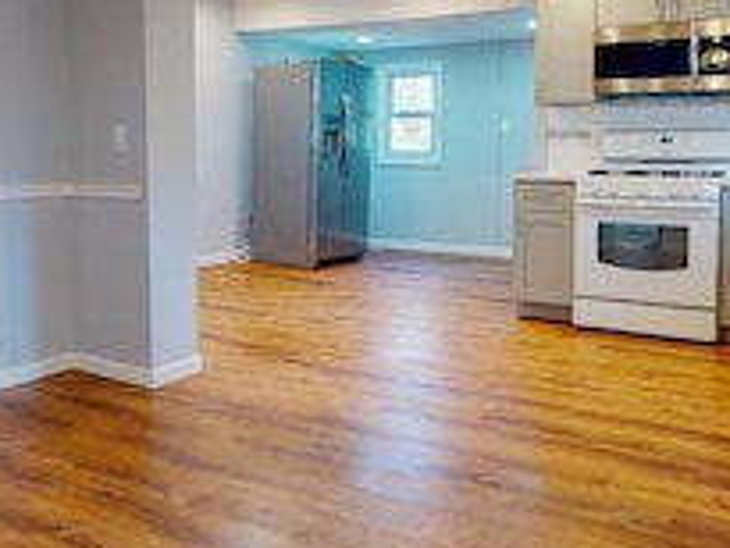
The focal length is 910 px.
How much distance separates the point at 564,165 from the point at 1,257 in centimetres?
376

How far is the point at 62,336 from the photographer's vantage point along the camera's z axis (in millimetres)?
4324

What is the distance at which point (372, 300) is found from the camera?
6.37 meters

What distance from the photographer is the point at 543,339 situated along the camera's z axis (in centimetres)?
530

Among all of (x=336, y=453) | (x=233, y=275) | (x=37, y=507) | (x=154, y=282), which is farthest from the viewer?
(x=233, y=275)

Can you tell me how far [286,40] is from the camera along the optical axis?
8.07 metres

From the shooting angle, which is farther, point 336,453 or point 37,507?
point 336,453

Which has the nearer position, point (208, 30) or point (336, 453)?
point (336, 453)

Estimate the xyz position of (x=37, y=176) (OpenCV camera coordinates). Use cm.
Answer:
(-158, -47, 411)

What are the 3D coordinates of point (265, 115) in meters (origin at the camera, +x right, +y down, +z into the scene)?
(-0.91, -1.39, 7.74)

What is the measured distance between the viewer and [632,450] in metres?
3.56

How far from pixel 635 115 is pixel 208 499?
4129 millimetres

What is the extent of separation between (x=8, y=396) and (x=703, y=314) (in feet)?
11.9

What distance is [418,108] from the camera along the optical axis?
877 centimetres

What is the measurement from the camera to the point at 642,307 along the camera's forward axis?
5403mm

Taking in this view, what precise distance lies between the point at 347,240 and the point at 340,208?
0.32m

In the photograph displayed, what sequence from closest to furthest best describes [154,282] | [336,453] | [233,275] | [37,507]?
1. [37,507]
2. [336,453]
3. [154,282]
4. [233,275]

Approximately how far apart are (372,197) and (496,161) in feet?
4.17

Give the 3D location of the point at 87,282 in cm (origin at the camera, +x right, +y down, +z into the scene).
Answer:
(-138, 4, 429)

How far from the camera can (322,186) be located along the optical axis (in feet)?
25.3

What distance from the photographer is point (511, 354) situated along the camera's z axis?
4.95m

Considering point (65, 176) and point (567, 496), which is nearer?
point (567, 496)

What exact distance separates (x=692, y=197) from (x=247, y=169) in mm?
4019
